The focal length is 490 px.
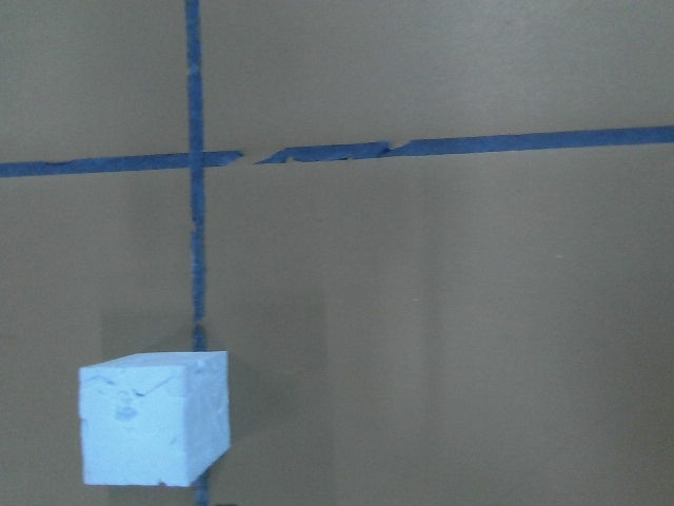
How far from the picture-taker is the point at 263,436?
0.310m

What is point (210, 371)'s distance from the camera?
291mm

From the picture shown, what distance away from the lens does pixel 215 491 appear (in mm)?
312

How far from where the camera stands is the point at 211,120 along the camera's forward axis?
324mm

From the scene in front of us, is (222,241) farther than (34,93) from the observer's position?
No

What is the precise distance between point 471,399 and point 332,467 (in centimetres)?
9.6

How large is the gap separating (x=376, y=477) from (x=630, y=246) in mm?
207

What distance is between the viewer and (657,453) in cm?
28.1

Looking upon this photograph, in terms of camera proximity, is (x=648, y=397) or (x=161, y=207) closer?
(x=648, y=397)

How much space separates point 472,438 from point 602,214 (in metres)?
0.156

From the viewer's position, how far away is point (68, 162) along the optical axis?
13.18 inches

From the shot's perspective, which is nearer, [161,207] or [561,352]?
[561,352]

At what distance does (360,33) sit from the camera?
1.033 ft

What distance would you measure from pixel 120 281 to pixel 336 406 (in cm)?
16.5

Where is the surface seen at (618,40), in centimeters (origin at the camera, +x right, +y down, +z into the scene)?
(17.1, -12.9, 29.6)

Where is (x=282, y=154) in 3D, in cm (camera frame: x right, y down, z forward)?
(-3.6, -6.3, 31.7)

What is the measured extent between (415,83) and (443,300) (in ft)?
0.453

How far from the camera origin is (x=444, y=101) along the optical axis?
30.6 centimetres

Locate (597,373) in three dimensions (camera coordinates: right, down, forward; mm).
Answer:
(153, 72, 287)

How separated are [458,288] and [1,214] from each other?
12.44 inches

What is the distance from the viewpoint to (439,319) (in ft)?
0.986
